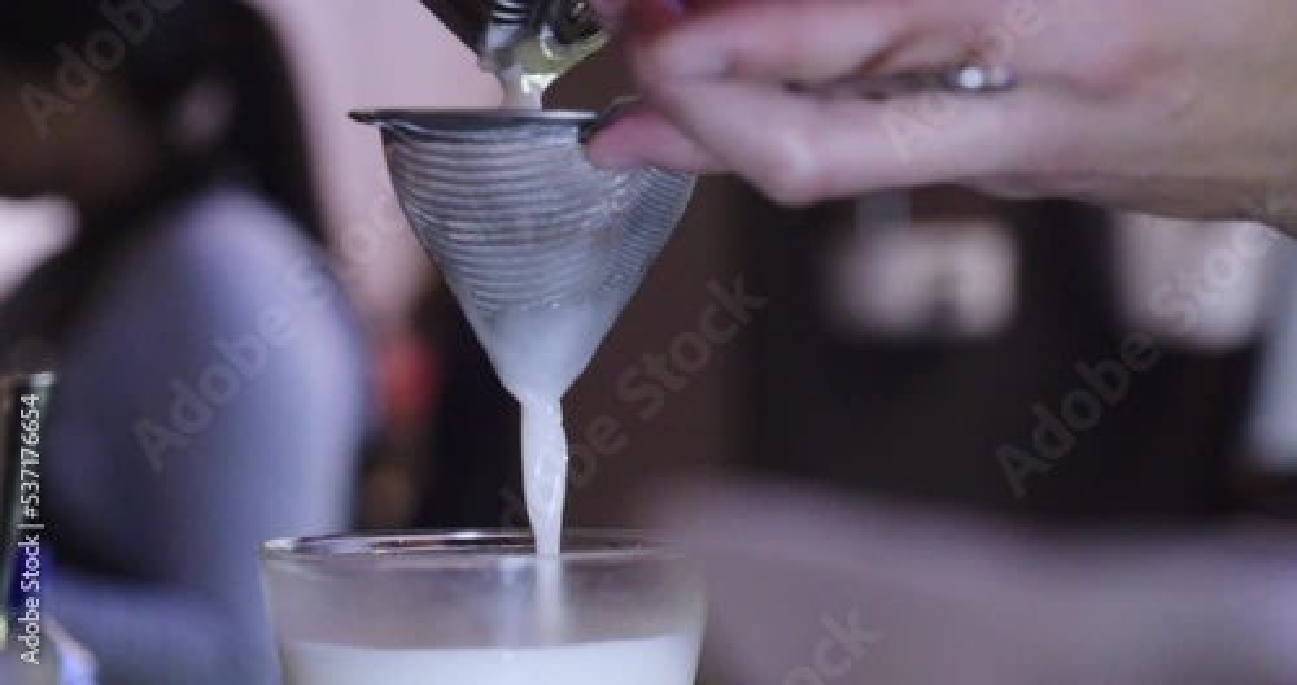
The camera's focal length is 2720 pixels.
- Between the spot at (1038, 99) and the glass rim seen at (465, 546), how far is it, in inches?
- 6 in.
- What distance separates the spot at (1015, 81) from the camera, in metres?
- 0.52 m.
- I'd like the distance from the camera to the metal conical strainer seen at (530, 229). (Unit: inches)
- 23 in.
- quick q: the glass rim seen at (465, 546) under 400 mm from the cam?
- No.
